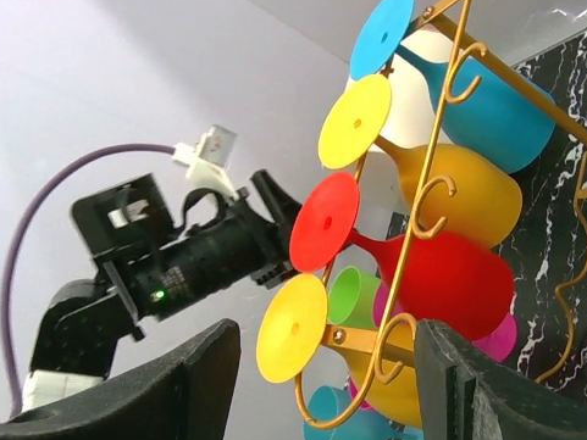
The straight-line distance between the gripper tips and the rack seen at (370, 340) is 0.107 m.
